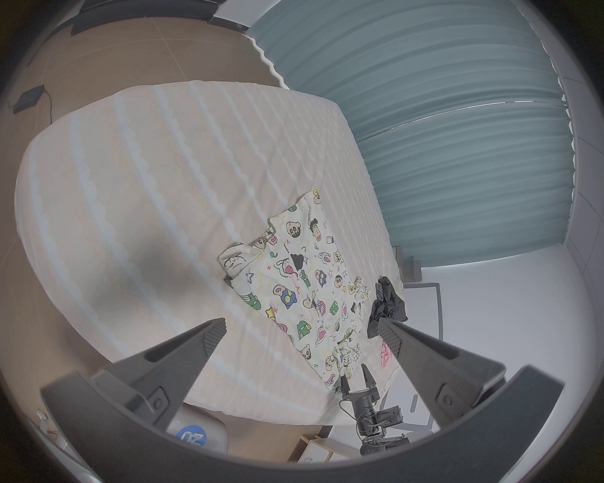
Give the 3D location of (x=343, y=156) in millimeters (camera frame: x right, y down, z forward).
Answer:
(221, -444, 775)

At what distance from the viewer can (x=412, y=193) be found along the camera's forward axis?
1344mm

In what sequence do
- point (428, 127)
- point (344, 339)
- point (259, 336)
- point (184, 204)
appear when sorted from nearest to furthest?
1. point (184, 204)
2. point (259, 336)
3. point (344, 339)
4. point (428, 127)

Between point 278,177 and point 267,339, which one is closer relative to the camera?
point 267,339

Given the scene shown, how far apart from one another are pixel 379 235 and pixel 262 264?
1.033 metres

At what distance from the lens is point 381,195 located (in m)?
1.512

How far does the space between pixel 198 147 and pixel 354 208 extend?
0.683 meters

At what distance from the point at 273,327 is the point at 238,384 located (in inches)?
4.83

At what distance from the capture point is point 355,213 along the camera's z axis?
751 mm

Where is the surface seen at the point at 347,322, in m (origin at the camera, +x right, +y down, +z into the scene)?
(0.158, 0.278, 0.519)

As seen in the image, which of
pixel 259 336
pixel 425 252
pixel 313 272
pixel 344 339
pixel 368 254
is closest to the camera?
pixel 259 336

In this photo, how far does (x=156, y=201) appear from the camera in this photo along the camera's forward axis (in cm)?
16.9

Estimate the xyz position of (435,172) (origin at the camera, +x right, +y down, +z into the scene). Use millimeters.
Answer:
(1188, -617, 1117)

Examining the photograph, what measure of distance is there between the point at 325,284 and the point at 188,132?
1.536ft

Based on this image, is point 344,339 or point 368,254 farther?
point 368,254

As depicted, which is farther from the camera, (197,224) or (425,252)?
(425,252)

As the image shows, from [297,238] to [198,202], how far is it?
21.7 cm

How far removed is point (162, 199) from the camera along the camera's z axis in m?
0.176

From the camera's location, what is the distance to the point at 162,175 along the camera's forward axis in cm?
17.6

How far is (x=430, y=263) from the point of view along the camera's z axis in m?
1.737

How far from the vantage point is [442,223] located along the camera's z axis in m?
1.361

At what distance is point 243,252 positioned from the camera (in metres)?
0.246

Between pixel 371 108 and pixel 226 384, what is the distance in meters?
1.740
